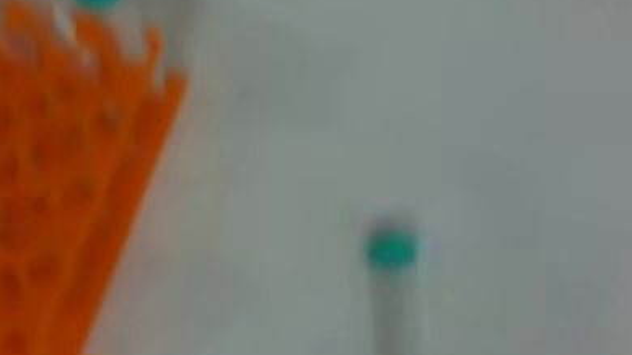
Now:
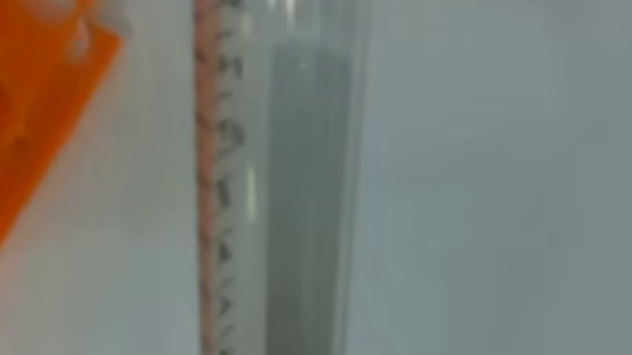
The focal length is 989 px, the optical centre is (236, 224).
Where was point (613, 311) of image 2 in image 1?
[539, 174]
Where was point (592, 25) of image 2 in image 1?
out of view
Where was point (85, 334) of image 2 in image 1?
[183, 273]
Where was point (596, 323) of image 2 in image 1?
[530, 184]
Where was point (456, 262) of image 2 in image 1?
[422, 169]
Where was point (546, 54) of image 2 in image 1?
[450, 20]
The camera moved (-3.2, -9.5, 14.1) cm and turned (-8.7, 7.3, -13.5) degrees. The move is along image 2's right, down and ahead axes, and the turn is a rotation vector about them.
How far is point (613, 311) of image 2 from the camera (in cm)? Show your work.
In image 1: (539, 174)
Lens distortion: small
Without the rotation = (539, 174) rotated by (8.7, -7.3, 13.5) degrees = (430, 83)
Parallax in y = 83 - 311 = -228 px
Pixels from centre = 83 - 224 = -141 px
Depth = (focal length * move down - pixels from centre * move ahead) / parallax = (989 * (-9.5) - (-141) * 14.1) / (-228) = (-9395.5 - (-1988.1)) / (-228) = -7407.4 / (-228) = 32.5 cm
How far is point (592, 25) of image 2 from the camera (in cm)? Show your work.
In image 1: out of view, so can't triangulate
Depth: about 33.8 cm
